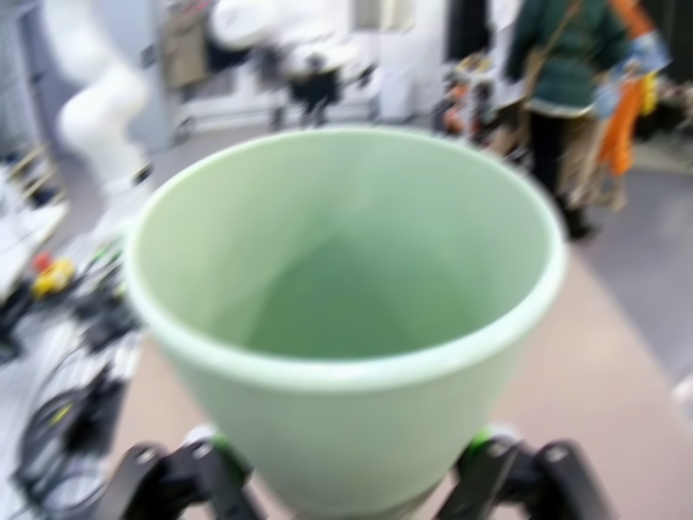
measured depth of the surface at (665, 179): 2.83 metres.
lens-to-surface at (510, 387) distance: 0.36 metres.
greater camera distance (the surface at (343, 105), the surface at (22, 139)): The surface at (343, 105).
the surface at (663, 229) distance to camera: 2.14 metres.
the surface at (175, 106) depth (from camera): 3.48 metres.
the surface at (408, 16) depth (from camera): 3.27 metres.
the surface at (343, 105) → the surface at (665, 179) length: 3.34 metres.
